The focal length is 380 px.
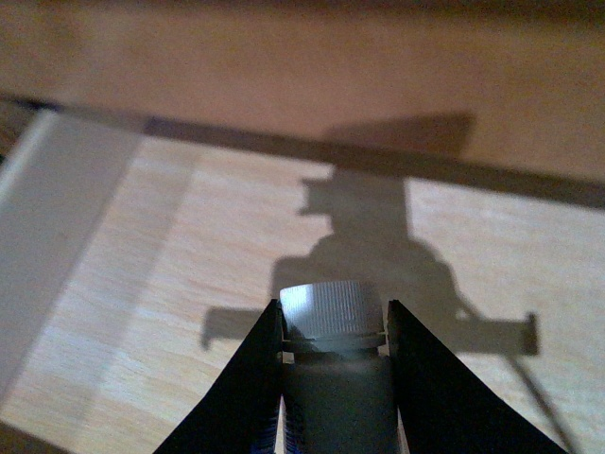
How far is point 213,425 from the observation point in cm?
6.2

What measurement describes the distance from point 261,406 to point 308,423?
1.8 centimetres

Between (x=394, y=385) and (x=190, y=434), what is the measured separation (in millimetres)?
50

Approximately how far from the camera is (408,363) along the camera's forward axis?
82 mm

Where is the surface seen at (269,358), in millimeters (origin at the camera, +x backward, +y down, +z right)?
(-77, 26, -7)

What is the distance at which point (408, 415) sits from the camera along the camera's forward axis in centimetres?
8.4

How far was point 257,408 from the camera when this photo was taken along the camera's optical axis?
0.221 feet

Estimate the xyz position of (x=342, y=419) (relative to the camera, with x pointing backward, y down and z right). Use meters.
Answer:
(-0.080, 0.040, 0.008)

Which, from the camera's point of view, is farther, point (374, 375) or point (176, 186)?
point (176, 186)

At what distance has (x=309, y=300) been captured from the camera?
9.0 centimetres

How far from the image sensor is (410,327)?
0.283 ft

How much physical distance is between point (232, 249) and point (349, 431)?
0.173 m

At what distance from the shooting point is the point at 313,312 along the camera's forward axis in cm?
8.8

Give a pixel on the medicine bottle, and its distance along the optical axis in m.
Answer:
[333,326], 0.086 m

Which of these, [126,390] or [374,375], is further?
[126,390]

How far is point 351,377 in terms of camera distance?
0.269 feet

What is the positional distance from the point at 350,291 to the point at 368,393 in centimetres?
2.3

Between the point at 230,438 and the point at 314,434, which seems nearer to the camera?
the point at 230,438
